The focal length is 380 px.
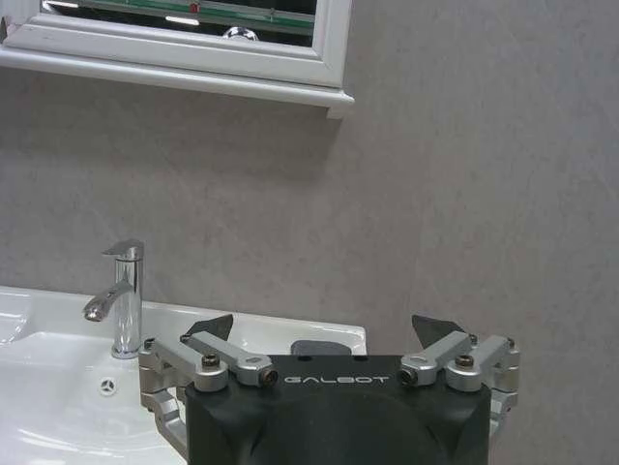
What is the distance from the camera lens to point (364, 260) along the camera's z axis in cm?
66.9

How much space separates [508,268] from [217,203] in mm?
530

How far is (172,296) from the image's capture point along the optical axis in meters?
0.67

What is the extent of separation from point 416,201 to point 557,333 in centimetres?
36.7

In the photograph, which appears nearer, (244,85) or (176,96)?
(244,85)

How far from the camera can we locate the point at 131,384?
56.2 centimetres

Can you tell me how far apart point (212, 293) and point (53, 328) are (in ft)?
0.90

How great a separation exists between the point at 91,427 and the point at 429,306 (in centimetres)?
58.1

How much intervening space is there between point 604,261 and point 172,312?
0.78 meters

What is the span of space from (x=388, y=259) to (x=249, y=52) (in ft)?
1.31

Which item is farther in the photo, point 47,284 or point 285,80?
point 47,284

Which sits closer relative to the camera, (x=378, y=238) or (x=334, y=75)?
(x=334, y=75)

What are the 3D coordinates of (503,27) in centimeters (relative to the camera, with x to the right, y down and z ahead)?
(32.8, -34.4, 61.3)

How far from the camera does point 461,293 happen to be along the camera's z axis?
0.68 m

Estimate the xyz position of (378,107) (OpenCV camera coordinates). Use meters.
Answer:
(0.123, -0.216, 0.628)

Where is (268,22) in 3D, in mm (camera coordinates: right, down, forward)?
(-53, -306, 535)

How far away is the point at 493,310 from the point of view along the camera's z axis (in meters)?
0.68

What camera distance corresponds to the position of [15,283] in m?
0.66

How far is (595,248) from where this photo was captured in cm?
66.5

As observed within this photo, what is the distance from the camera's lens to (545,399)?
0.71 metres

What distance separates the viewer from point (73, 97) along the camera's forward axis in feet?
2.03
